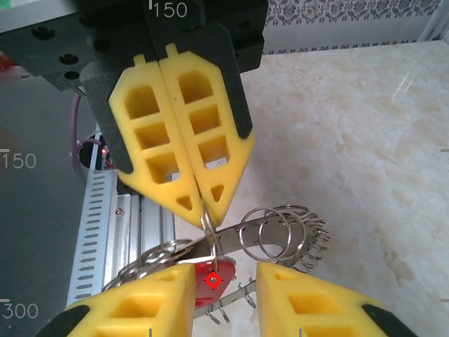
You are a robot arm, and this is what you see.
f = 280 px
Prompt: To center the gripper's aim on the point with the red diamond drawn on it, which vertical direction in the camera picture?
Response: down

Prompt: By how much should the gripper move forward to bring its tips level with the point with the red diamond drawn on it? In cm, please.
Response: 1.5 cm

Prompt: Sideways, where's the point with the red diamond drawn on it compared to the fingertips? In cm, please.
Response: 0.5 cm to the left

